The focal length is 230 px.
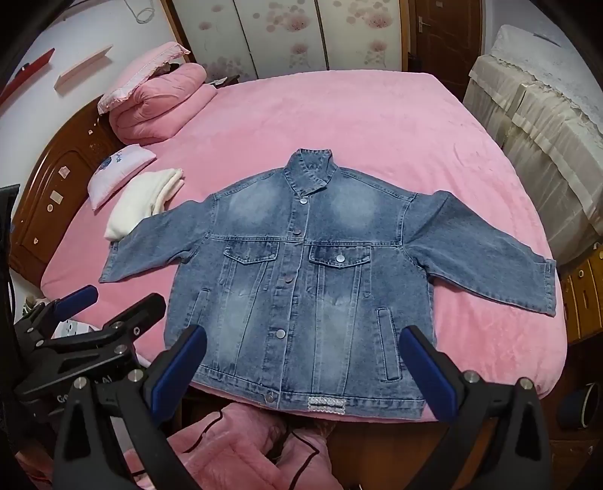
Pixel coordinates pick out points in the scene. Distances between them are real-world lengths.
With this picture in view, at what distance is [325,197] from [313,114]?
473 mm

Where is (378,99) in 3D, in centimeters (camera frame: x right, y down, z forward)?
(32.6, -67.2, 77.0)

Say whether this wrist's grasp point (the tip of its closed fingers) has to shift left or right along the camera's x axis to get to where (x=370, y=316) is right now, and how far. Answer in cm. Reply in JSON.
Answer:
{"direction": "right", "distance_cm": 11.1}

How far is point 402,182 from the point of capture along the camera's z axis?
0.51 meters

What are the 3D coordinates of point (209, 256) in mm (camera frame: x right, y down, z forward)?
(-206, -4, 489)

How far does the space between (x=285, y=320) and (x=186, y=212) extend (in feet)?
1.35

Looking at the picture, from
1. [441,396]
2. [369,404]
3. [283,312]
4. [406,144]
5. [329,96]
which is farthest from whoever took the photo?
[329,96]

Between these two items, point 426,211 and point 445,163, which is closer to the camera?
point 426,211

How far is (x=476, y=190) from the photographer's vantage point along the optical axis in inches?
17.72

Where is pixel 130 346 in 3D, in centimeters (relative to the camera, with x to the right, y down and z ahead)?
(-8.0, 4.1, 8.1)

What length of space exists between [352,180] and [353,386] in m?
0.45

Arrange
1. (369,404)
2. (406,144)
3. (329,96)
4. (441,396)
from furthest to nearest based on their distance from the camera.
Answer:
(329,96) > (406,144) > (369,404) > (441,396)

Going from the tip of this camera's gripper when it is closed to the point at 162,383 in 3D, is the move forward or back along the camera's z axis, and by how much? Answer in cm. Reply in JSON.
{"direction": "back", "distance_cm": 6.3}

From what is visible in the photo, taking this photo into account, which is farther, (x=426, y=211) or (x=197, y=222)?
(x=197, y=222)

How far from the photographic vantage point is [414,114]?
0.68m

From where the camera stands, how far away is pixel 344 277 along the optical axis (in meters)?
0.41

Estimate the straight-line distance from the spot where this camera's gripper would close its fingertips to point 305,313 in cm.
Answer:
26.7

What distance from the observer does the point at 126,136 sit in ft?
2.96

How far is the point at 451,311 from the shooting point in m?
0.34

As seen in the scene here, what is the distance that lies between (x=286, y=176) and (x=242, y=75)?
73.32 inches

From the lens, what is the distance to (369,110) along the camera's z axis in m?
0.72

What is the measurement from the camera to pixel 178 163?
761mm

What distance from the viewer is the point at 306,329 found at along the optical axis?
377 millimetres

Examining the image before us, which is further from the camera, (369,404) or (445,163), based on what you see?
(445,163)

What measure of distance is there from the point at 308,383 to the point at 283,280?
190 mm

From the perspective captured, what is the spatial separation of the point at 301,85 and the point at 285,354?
48.92 inches

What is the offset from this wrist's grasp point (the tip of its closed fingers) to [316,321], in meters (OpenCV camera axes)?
(0.023, 0.069, 0.250)
